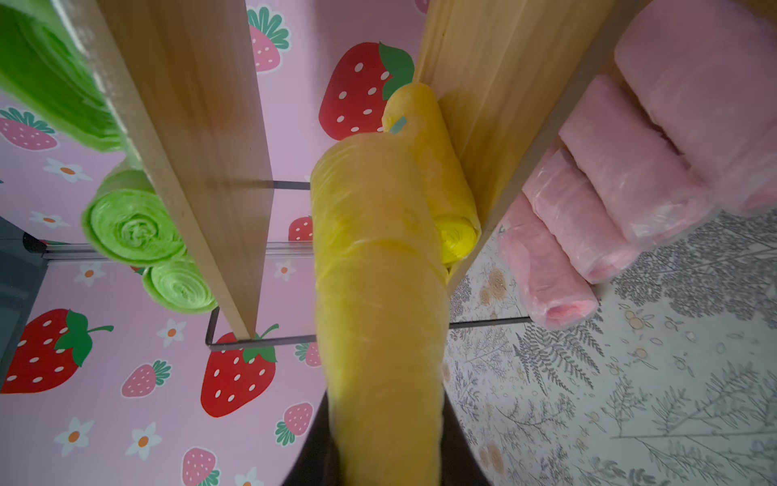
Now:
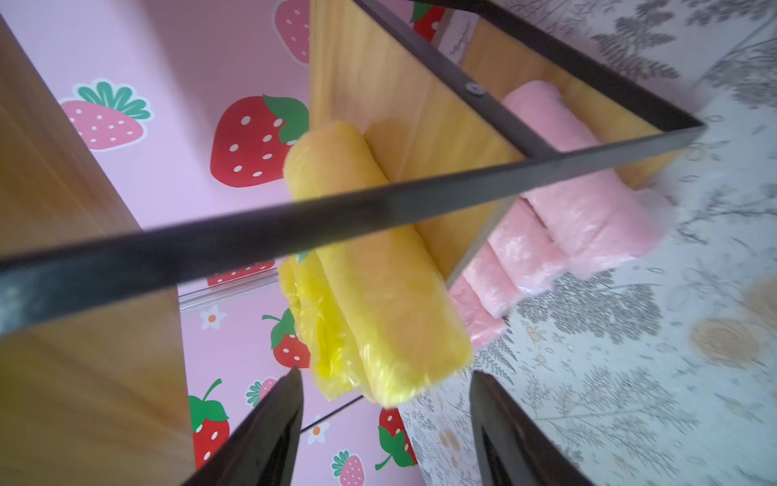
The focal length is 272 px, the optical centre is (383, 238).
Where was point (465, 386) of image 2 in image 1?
[524, 391]
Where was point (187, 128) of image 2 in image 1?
[312, 66]
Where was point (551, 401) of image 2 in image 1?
[648, 413]
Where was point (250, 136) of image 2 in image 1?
[358, 86]
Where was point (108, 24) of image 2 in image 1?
out of view
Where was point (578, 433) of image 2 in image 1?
[686, 461]
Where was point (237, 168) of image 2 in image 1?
[340, 118]
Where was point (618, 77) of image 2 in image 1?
out of view
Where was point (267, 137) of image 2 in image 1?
[372, 90]
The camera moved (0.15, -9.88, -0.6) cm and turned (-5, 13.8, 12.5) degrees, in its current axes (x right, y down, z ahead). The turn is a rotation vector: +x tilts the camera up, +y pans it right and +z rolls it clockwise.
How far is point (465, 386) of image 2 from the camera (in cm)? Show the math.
In image 1: (524, 391)
Lens distortion: small, but non-square pixels can throw off triangulation
Estimated depth ≈ 44.1 cm
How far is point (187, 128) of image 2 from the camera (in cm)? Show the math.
In image 1: (312, 66)
Lens distortion: small, but non-square pixels can throw off triangulation
Estimated depth ≈ 33.6 cm
